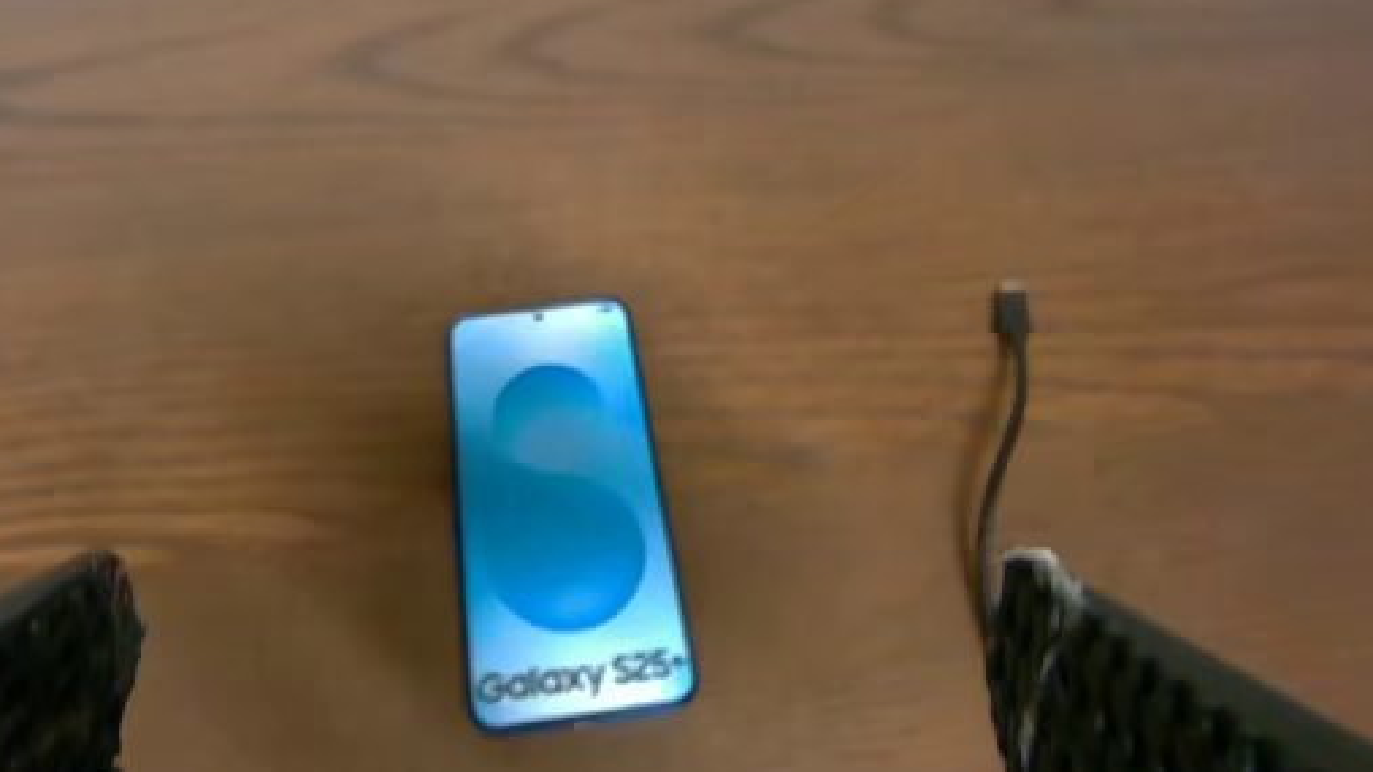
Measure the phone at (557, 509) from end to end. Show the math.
Actual size ~ 15.2 cm
Endpoints: (529, 310), (586, 715)
Apparent size = sqrt((586 - 529)**2 + (715 - 310)**2) = 409 px
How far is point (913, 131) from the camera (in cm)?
43.5
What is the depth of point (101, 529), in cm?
31.8
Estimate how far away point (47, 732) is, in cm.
8.2
